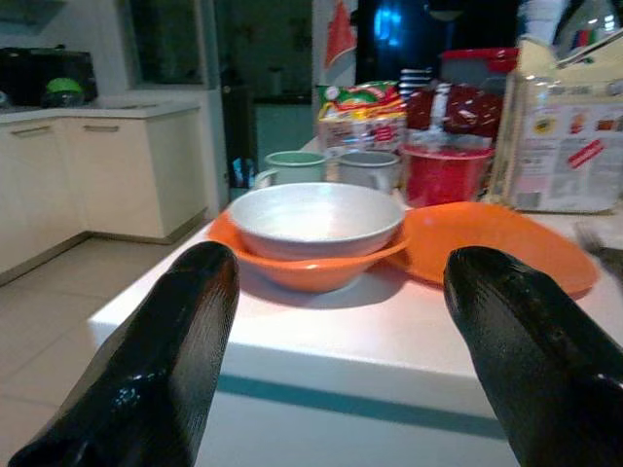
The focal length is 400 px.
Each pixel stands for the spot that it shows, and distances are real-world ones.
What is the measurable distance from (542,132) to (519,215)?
0.111 m

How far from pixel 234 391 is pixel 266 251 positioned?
0.121 meters

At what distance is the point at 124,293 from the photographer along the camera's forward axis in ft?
1.157

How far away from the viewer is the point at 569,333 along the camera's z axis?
0.207 feet

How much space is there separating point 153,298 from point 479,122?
0.605m

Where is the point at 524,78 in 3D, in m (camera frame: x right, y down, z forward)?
(0.269, -0.191, 0.492)

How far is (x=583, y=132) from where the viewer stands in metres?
0.485

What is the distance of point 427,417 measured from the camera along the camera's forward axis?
0.935ft

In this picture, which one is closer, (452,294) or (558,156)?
(452,294)

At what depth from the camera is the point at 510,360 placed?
2.90 inches

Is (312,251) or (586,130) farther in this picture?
(586,130)

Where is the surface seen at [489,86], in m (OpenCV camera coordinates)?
(0.283, -0.228, 0.620)

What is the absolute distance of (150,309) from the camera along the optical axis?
6.8 centimetres

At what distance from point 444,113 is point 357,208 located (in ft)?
0.928

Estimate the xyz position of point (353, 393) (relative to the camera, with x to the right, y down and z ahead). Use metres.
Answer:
(0.030, 0.117, 0.277)

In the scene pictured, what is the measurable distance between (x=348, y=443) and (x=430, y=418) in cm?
7.5

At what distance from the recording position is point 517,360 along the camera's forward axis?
0.071 metres

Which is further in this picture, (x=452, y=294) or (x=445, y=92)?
(x=445, y=92)

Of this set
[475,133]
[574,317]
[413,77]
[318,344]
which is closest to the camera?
[574,317]

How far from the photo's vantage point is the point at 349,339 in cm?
29.0

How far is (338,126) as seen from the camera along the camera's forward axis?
2.078ft

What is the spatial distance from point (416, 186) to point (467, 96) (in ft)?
0.564

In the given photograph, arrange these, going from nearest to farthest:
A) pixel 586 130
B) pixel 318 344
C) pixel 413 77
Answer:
pixel 318 344, pixel 586 130, pixel 413 77
